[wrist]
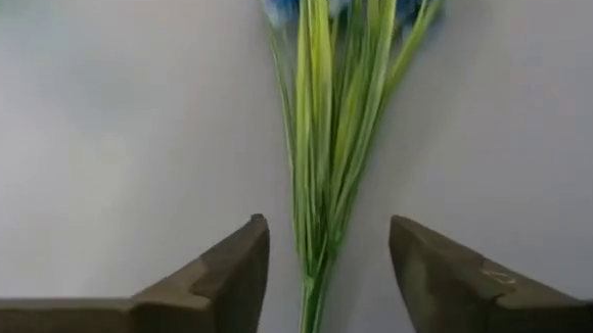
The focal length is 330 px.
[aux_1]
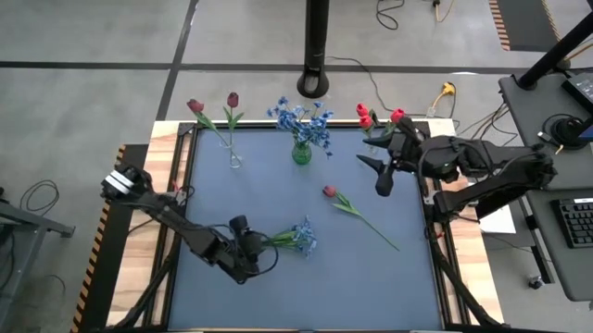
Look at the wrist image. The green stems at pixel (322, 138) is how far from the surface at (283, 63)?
2.1 inches.

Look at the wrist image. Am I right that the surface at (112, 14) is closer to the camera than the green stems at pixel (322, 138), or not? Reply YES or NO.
NO.

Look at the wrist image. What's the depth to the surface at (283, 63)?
6.7 inches.

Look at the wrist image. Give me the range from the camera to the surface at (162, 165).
6.3 inches.

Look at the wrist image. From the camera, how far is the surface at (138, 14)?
7.9 inches.

